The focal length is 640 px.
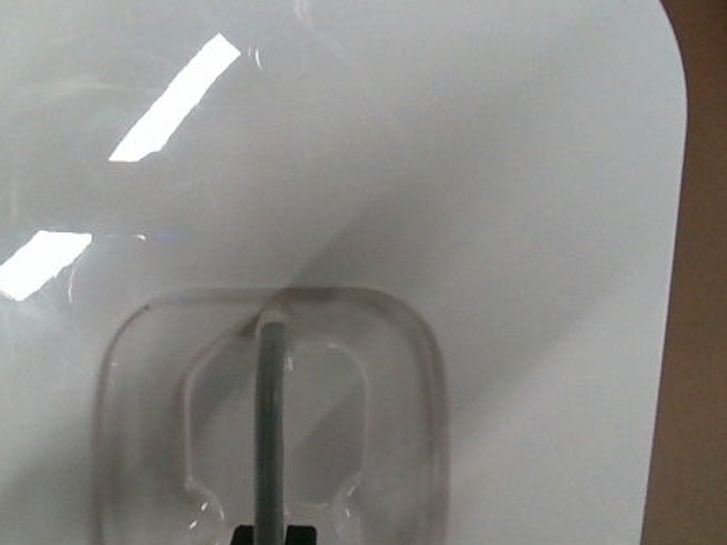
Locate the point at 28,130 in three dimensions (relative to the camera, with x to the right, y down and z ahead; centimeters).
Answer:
(-7.8, -3.3, 14.4)

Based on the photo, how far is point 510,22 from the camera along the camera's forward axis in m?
0.160

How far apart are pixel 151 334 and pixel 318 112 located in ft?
0.230

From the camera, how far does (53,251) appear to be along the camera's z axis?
0.150 meters

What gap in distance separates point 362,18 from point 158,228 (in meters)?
0.071

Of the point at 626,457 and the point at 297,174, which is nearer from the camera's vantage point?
the point at 297,174

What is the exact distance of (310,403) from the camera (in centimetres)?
16.8

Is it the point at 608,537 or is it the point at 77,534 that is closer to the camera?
the point at 77,534

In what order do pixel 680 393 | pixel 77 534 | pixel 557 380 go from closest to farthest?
pixel 77 534 < pixel 557 380 < pixel 680 393

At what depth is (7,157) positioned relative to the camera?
5.66 inches

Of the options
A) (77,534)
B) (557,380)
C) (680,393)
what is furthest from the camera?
(680,393)

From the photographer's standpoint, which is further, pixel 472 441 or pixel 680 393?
pixel 680 393

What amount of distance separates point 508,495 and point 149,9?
15.7cm

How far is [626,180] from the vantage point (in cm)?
17.2

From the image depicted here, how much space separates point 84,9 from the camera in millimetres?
142

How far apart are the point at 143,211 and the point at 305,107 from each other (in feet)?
0.155

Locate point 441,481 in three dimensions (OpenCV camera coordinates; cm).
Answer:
(2.2, 6.0, 17.8)

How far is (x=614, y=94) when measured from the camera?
16.7 cm

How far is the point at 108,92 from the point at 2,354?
0.069m

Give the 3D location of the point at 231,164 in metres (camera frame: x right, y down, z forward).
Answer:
(-0.033, -0.026, 0.157)

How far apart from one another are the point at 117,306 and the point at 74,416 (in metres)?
0.031

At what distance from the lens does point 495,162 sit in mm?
169

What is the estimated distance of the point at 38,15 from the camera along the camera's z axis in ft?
0.457
